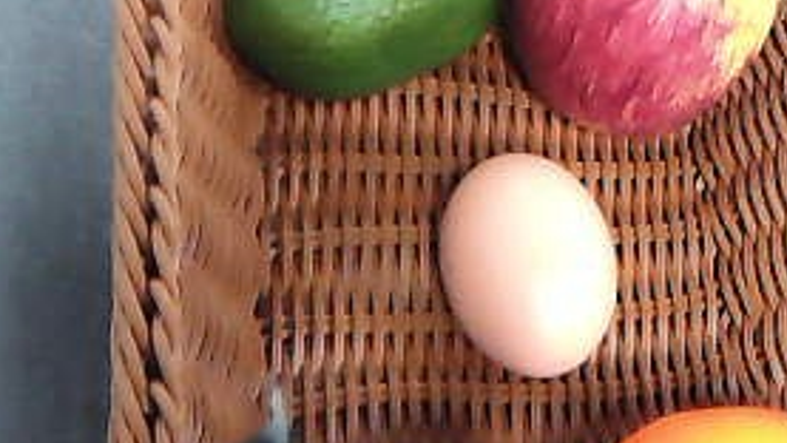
1. If only the right half of the picture were blacked out, would the egg at pixel (527, 262) be mostly blacked out too? Return JSON.
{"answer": "yes"}
2. In normalised coordinates running from -1 at the right edge to +1 at the left edge, is the egg at pixel (527, 262)'s horizontal coordinate negative or positive? Return JSON.
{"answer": "negative"}
